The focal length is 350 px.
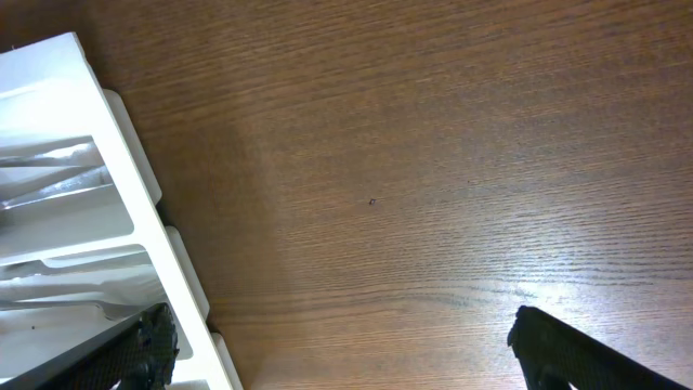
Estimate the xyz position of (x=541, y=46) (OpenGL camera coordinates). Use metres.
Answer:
(0.118, 0.088, -0.207)

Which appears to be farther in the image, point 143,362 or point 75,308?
point 75,308

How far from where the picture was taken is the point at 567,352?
72 mm

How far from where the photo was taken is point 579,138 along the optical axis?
0.222 m

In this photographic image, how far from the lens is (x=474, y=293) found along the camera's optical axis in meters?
0.268

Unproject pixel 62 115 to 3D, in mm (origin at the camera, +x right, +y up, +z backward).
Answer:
(-202, 56, -250)

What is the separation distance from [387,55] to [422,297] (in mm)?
180

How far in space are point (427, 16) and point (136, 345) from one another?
214mm

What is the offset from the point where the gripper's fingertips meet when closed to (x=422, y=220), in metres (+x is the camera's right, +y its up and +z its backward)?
(0.057, 0.016, -0.158)

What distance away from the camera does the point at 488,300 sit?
269 mm

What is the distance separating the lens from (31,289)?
31.1cm

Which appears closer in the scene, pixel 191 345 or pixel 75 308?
pixel 191 345

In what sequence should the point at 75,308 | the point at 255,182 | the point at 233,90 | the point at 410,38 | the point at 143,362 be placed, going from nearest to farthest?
the point at 143,362 < the point at 410,38 < the point at 233,90 < the point at 255,182 < the point at 75,308

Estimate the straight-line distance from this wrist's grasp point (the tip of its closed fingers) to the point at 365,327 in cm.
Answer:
21.1

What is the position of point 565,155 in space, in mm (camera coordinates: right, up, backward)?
(145, 25, -227)

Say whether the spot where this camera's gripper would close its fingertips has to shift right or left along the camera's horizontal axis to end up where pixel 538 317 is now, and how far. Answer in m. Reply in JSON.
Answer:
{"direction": "right", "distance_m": 0.047}

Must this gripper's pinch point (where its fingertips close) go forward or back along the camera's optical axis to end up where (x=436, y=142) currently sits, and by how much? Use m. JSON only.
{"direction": "forward", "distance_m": 0.138}

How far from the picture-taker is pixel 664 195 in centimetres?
22.9

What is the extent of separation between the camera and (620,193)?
231mm

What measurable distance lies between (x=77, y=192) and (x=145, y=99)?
94 millimetres

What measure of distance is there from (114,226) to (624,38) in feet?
1.108

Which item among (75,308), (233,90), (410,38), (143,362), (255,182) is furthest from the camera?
(75,308)

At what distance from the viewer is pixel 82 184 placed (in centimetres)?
26.2

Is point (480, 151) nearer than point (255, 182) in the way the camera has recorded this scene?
Yes

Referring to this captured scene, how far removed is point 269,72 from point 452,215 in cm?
15.9

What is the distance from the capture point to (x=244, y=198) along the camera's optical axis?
26.2 centimetres

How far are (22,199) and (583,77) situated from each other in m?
0.411
